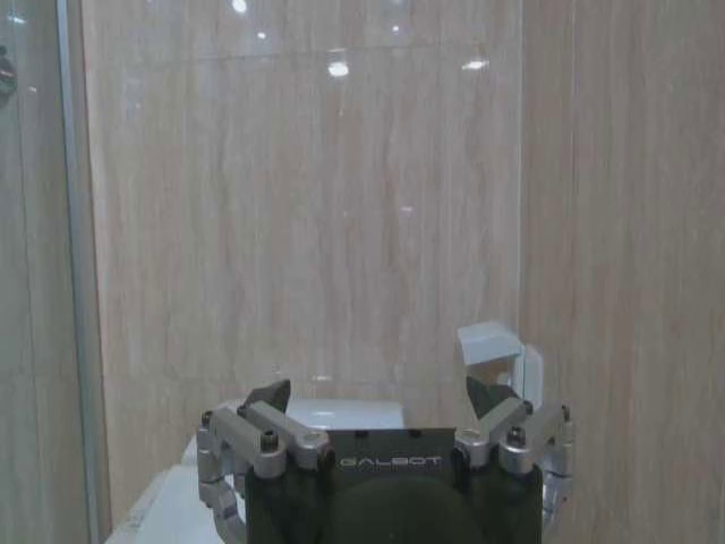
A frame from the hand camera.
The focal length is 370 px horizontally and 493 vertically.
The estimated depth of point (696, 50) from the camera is 0.347m.
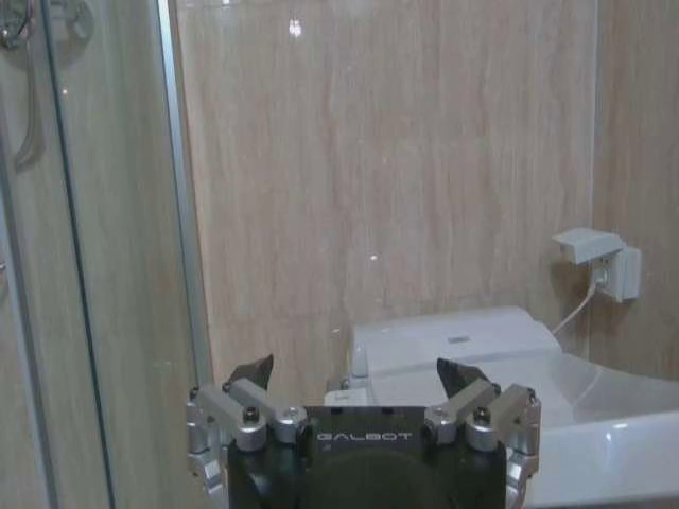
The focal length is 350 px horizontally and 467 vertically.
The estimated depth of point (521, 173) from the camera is 0.904m.
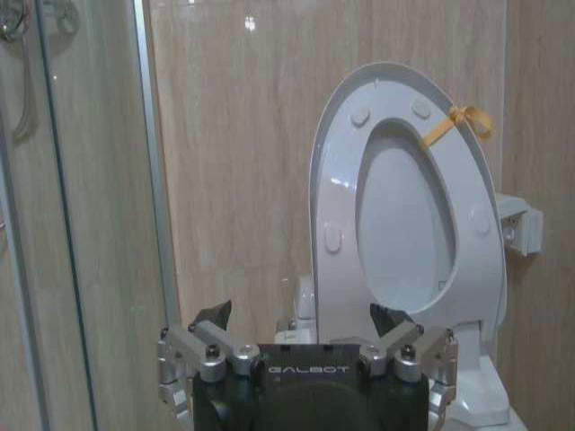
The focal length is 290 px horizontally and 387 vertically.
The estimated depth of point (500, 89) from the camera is 0.891m.
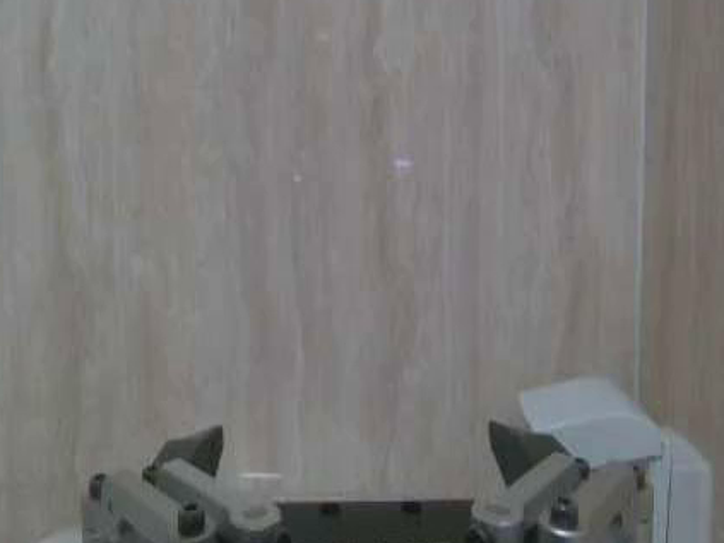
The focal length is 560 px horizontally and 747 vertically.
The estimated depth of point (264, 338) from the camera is 0.671m.
